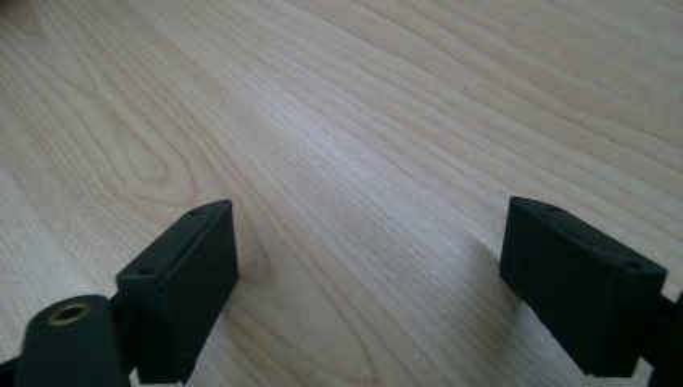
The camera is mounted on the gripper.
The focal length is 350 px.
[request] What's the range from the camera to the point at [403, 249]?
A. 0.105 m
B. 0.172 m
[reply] A.
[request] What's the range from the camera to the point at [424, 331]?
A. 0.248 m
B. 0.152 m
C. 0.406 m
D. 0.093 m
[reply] D.
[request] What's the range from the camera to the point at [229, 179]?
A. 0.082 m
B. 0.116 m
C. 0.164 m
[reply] B.
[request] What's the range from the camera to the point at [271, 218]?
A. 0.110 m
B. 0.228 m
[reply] A.
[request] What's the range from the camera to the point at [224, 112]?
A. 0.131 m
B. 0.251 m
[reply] A.
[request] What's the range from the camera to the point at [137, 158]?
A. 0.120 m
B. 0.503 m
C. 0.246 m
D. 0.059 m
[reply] A.
